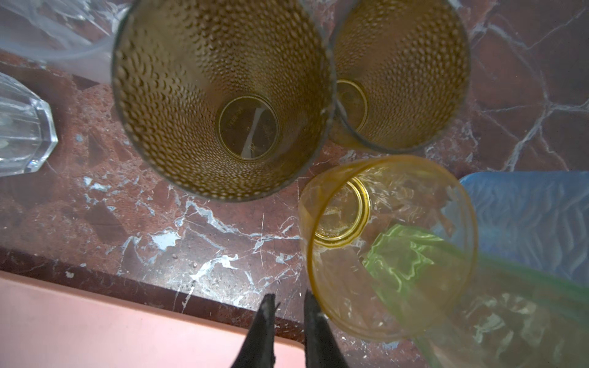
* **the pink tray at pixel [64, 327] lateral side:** left
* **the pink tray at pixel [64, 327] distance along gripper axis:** 41 millimeters
